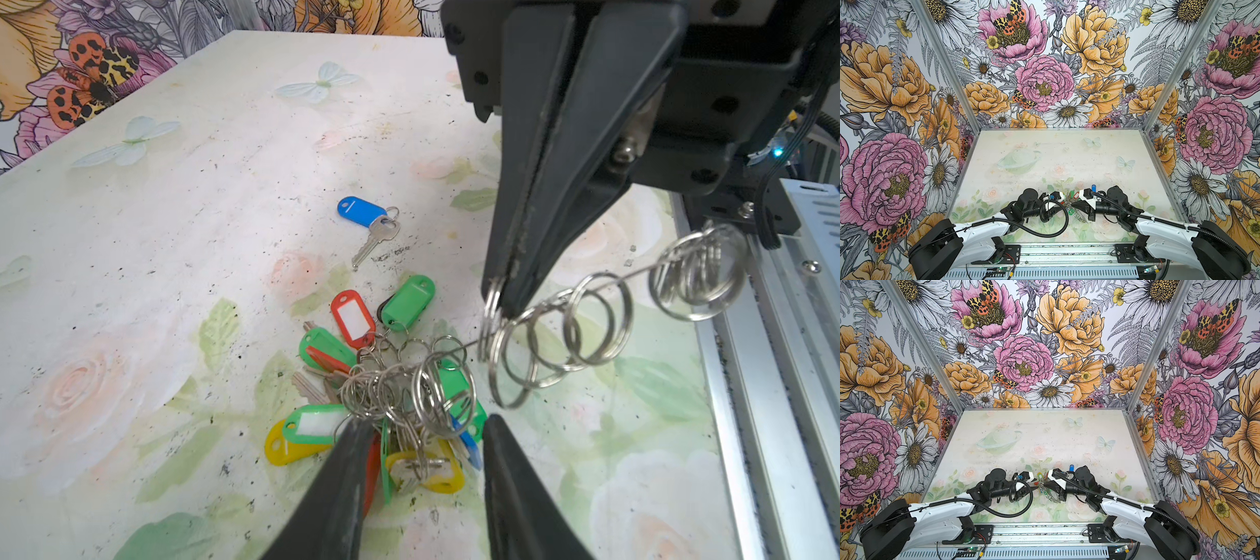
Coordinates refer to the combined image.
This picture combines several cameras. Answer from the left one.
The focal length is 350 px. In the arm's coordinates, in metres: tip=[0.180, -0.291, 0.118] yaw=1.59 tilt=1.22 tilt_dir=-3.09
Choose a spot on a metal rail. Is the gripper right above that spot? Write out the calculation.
Metal rail: pixel (777, 370)
Where the gripper would land: (445, 507)
Gap right in the picture ≈ 0.199 m
Gap up in the picture ≈ 0.057 m
Picture right, in the arm's axes = (cos(yaw), sin(yaw)) = (cos(1.59), sin(1.59)) = (-0.019, 1.000)
Picture up, in the arm's axes = (-sin(yaw), cos(yaw)) = (-1.000, -0.019)
Move = gap right × picture right + gap up × picture up = 0.199 × (-0.019, 1.000) + 0.057 × (-1.000, -0.019) = (-0.061, 0.198) m
Target = tip + move = (0.180, -0.291) + (-0.061, 0.198) = (0.119, -0.093) m
Distance to move = √((-0.061)² + 0.198²) = 0.207 m
Lined up (within 0.02 m)? 0.207 ≥ 0.02, so no
